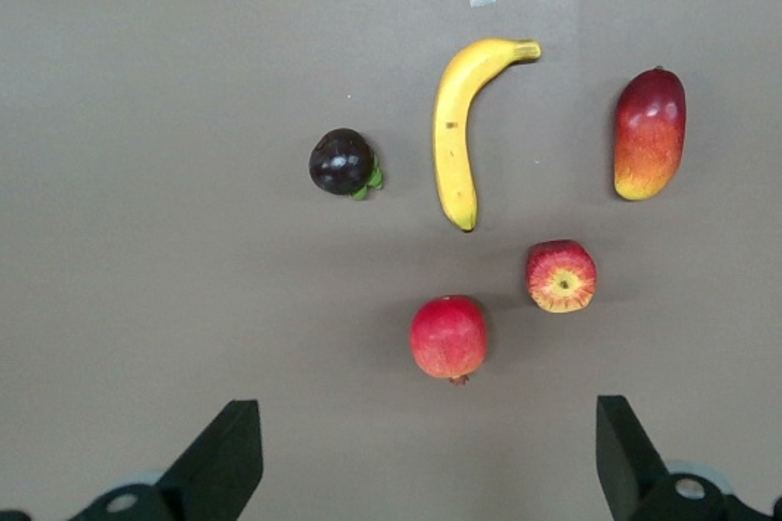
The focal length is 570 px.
The round red pomegranate: nearer than 0.3 m to the end effector's fingertips?

no

gripper to the banana move?? left right up down fwd back

0.025 m to the right, 0.156 m up, 0.367 m forward

Advance the TCP 0.66 m along its approach direction: would it remain short of the apple at (559, 266)?

no

aligned with the apple at (559, 266) within 0.04 m?

no

